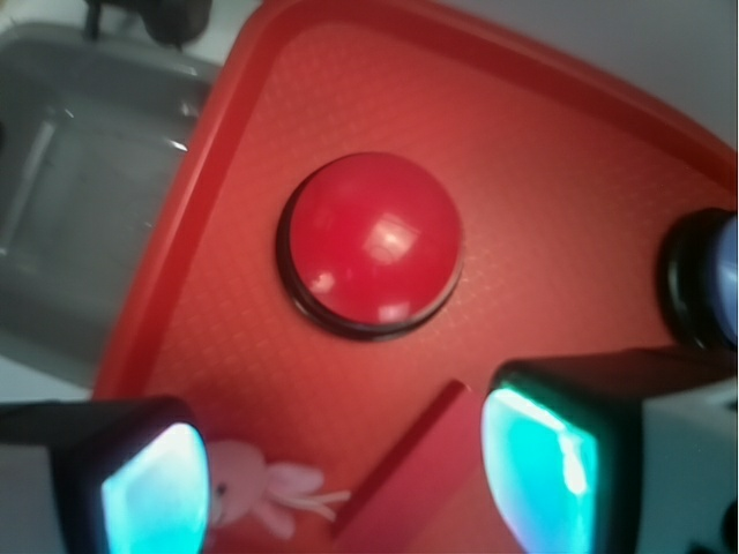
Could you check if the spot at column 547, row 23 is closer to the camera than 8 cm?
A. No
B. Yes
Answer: A
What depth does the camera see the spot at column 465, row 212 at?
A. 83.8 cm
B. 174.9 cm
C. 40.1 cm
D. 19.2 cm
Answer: D
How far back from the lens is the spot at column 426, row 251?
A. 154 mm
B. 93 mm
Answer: A
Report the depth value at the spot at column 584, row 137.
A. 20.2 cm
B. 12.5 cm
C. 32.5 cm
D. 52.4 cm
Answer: A
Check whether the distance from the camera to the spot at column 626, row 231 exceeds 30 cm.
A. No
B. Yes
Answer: A
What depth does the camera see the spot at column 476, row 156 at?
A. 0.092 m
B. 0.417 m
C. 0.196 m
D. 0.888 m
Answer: C
